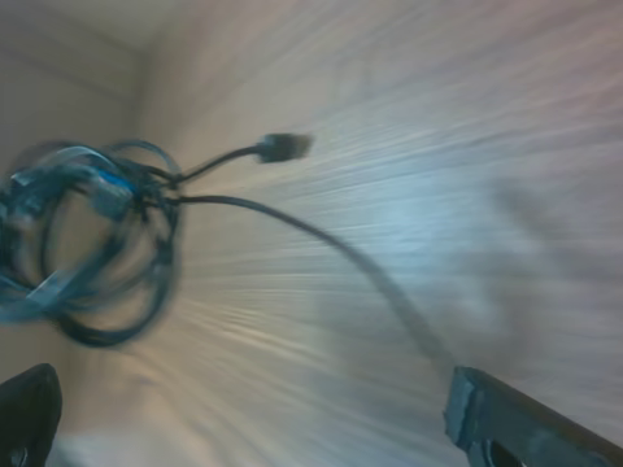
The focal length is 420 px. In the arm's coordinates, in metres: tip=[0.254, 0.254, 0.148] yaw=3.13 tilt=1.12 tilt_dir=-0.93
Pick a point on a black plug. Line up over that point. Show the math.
Black plug: pixel (280, 147)
Going straight down, the gripper lands at: (542, 391)
Gap right in the picture ≈ -0.177 m
Gap up in the picture ≈ 0.216 m
Picture right, in the arm's axes = (cos(yaw), sin(yaw)) = (cos(3.13), sin(3.13)) = (-1.000, 0.012)
Picture up, in the arm's axes = (-sin(yaw), cos(yaw)) = (-0.012, -1.000)
Move = gap right * picture right + gap up * picture up = -0.177 * (-1.000, 0.012) + 0.216 * (-0.012, -1.000) = (0.174, -0.218) m
New position = tip + move = (0.254, 0.254) + (0.174, -0.218) = (0.428, 0.036) m
Length of the move = sqrt(0.174^2 + (-0.218)^2) = 0.279 m
Lined up already (within 0.02 m)? 0.279 >= 0.02, so no
